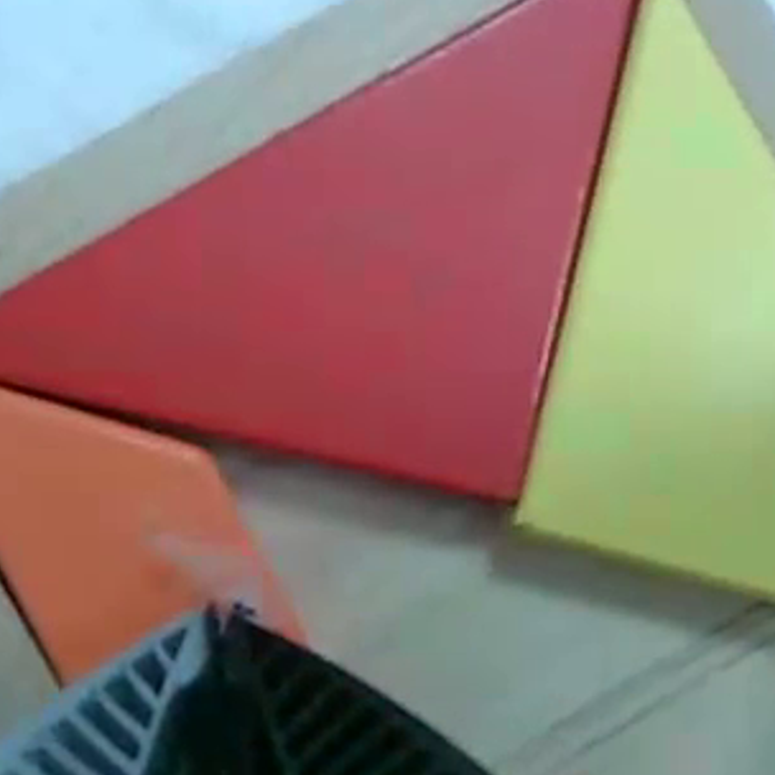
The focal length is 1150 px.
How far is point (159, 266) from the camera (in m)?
0.131
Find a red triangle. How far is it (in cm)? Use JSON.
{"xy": [345, 299], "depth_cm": 13.3}
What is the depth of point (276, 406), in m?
0.132
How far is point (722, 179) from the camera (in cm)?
13.6
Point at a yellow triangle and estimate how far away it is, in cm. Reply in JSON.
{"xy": [738, 437], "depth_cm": 13.6}
